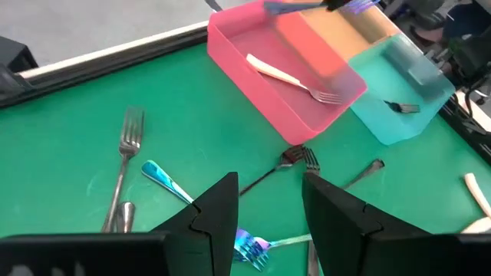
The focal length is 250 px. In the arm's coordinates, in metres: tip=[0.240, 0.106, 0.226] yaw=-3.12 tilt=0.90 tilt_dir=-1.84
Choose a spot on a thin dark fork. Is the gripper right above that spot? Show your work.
Thin dark fork: pixel (132, 133)
Going straight down, the gripper lands at: (192, 242)
Gap right in the image ≈ -0.094 m
Gap up in the image ≈ 0.131 m
Image right, in the arm's axes = (cos(yaw), sin(yaw)) = (cos(-3.12), sin(-3.12)) = (-1.000, -0.022)
Image up, in the arm's axes = (-sin(yaw), cos(yaw)) = (0.022, -1.000)
Move = gap right * image right + gap up * image up = -0.094 * (-1.000, -0.022) + 0.131 * (0.022, -1.000) = (0.097, -0.129) m
Target = tip + move = (0.240, 0.106) + (0.097, -0.129) = (0.337, -0.023) m
Length of the move = sqrt(0.097^2 + (-0.129)^2) = 0.161 m
Lined up (within 0.02 m)? 0.161 >= 0.02, so no
